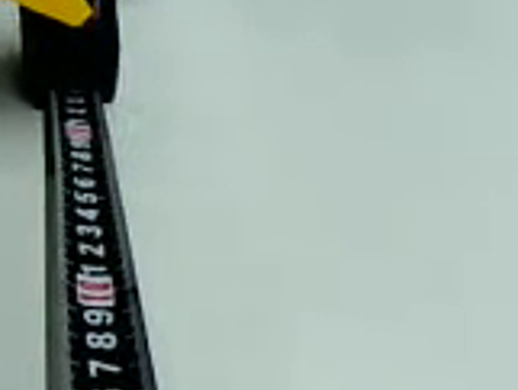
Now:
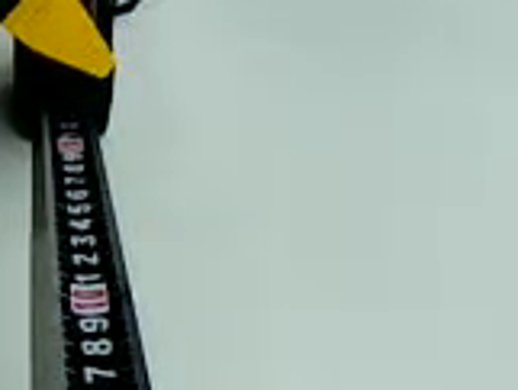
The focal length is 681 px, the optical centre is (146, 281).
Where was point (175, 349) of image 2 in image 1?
[184, 318]
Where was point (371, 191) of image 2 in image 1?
[381, 161]
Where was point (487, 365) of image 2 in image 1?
[503, 329]
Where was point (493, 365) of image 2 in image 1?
[509, 329]
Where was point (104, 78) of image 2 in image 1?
[109, 56]
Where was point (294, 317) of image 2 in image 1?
[305, 284]
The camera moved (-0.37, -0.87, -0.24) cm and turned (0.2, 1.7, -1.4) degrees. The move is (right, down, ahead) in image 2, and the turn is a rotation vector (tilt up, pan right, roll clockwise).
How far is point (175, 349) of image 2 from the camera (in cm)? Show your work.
Match in image 1: (184, 318)
Lens distortion: small
Without the rotation = (184, 318) rotated by (-0.2, -1.7, 1.4) degrees = (163, 321)
Disparity in y = 321 - 349 = -28 px
Pixels from centre = 321 - 281 = 40 px
Depth = (focal length × move down - pixels from centre × move ahead) / disparity = (681 × (-0.87) - 40 × (-0.24)) / (-28) = (-592.47 - (-9.6)) / (-28) = -582.87 / (-28) = 20.8 cm
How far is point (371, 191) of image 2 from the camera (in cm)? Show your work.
Match in image 1: (381, 161)
Lens distortion: too large to triangulate
Depth by eye ≈ 27.6 cm
